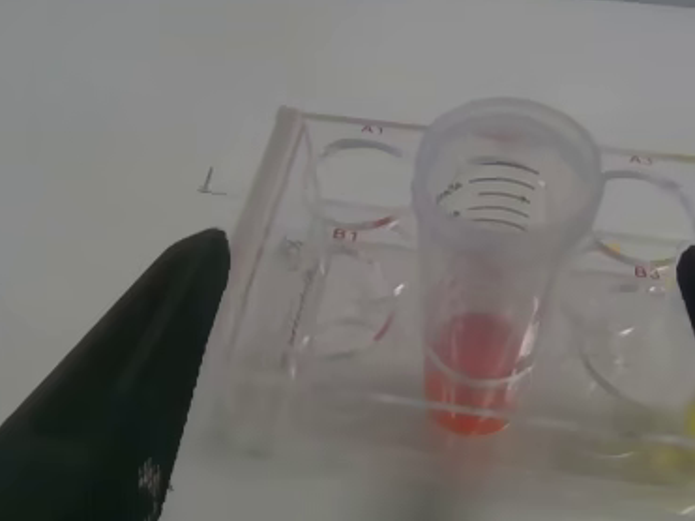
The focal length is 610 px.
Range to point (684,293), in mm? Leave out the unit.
107
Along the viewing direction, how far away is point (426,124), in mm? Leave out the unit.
265
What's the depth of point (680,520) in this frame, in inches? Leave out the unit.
6.6
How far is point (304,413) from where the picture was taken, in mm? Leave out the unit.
197
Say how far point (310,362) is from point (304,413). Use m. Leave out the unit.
0.017
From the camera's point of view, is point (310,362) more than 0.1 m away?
Yep.
